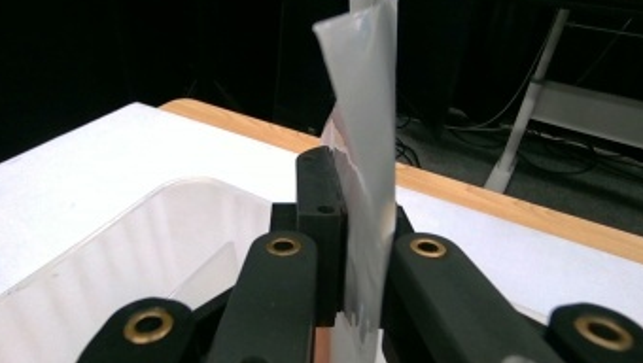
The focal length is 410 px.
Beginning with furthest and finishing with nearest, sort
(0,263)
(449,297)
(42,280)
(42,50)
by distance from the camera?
(42,50)
(0,263)
(42,280)
(449,297)

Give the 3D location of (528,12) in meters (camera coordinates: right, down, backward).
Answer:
(0.834, -0.685, -1.684)

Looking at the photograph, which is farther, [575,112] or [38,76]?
[575,112]

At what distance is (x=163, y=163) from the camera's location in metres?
0.39

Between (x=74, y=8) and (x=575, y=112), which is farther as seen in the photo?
(x=575, y=112)

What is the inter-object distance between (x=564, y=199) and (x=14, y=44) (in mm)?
1824

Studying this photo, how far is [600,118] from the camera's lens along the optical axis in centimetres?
145.8

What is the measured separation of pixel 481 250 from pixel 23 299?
0.989ft

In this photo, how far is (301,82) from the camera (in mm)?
1473

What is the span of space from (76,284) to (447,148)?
1.83 metres

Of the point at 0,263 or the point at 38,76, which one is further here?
the point at 38,76

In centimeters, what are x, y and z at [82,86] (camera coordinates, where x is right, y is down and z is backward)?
(-67.7, -27.0, -110.7)

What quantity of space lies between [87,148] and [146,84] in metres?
1.01

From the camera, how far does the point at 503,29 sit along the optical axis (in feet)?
5.75

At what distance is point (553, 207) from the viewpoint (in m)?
1.55

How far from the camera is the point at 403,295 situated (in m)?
0.07

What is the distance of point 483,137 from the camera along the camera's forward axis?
1.96m

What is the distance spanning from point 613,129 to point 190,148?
5.065 ft

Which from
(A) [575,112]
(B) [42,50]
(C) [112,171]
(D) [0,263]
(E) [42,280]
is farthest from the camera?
(A) [575,112]

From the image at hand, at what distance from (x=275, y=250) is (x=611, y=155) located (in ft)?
7.04

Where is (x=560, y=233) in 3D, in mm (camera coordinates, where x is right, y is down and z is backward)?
(213, 46, -380)

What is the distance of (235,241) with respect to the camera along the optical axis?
23.5 centimetres

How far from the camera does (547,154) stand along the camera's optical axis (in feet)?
6.10
